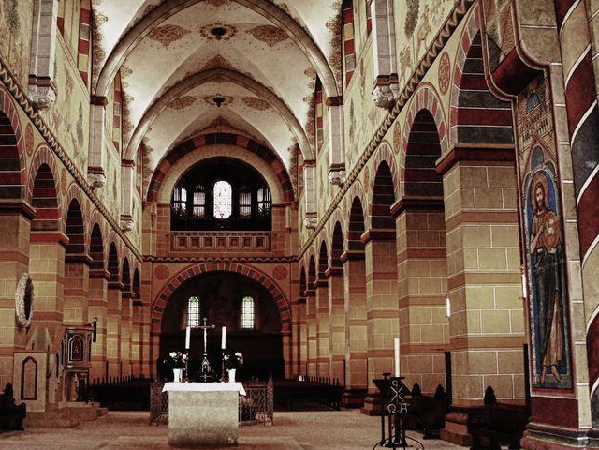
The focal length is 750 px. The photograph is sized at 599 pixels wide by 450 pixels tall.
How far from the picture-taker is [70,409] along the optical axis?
1187 centimetres

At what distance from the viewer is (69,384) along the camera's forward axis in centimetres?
1317

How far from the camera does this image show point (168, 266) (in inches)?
1097

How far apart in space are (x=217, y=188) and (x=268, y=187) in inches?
79.5

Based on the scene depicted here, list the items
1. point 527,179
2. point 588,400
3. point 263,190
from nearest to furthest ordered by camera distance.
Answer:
1. point 588,400
2. point 527,179
3. point 263,190

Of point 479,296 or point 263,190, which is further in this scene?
point 263,190

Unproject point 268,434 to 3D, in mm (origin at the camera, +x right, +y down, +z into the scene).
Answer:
(-432, 2852, 10253)

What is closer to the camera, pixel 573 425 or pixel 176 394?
pixel 573 425

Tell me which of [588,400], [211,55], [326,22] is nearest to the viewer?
[588,400]

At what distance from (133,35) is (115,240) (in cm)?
642

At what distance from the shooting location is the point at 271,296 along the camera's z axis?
2902cm

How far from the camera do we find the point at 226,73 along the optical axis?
21.8 metres

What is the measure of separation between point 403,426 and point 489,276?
2.13 meters

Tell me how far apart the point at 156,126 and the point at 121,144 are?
357 cm

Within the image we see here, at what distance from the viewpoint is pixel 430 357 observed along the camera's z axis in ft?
38.7

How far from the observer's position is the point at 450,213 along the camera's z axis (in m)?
9.51

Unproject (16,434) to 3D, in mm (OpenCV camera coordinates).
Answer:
(-3950, 2926, 10206)

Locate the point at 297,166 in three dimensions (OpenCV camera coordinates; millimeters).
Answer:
(-97, -2093, 26946)

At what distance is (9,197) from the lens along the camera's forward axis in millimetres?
11149

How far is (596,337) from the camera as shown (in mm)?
5492

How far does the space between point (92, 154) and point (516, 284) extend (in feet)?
34.6

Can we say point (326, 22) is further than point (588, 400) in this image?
Yes

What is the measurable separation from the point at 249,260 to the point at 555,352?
889 inches
